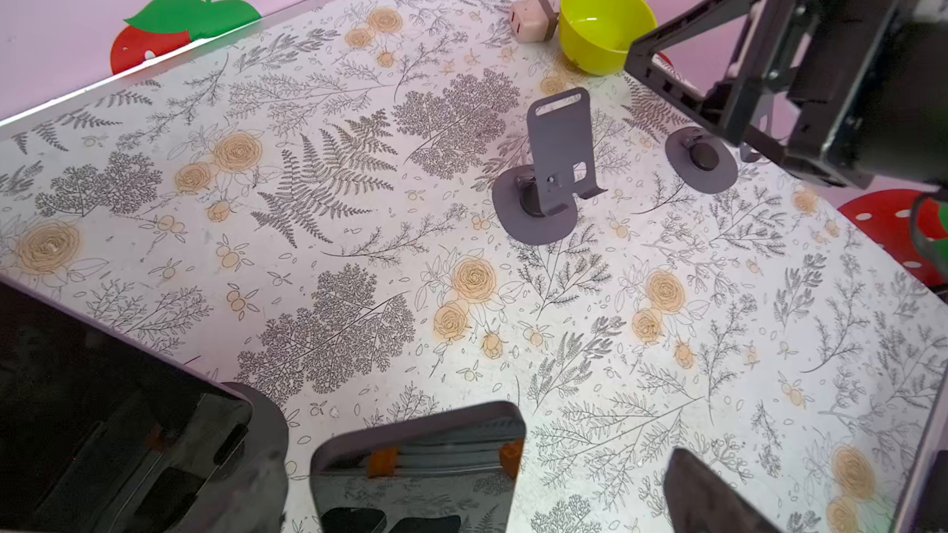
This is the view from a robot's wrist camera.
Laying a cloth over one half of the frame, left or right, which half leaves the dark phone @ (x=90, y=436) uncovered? right
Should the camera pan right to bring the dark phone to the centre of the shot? no
